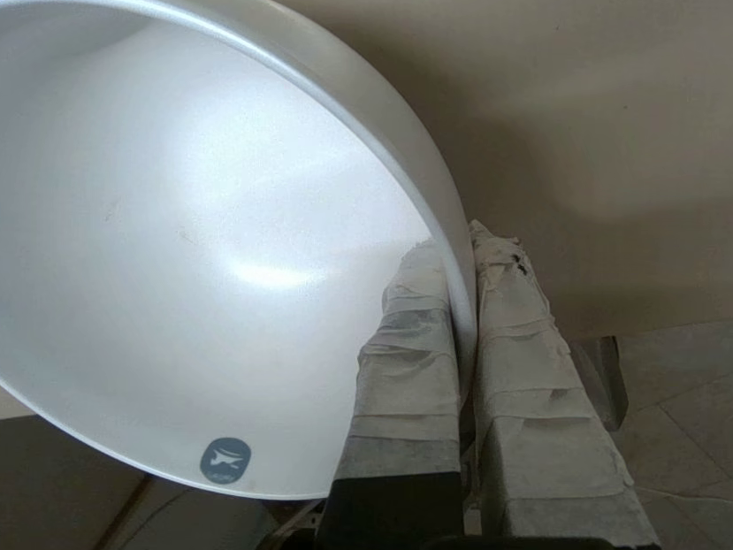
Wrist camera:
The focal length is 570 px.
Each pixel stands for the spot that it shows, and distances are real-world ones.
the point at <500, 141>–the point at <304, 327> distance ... 7.1 centimeters
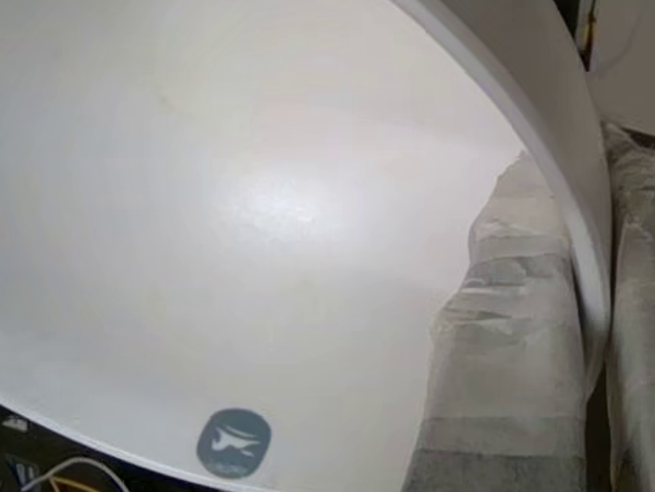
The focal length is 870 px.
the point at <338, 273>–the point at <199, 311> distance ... 2.5 centimeters
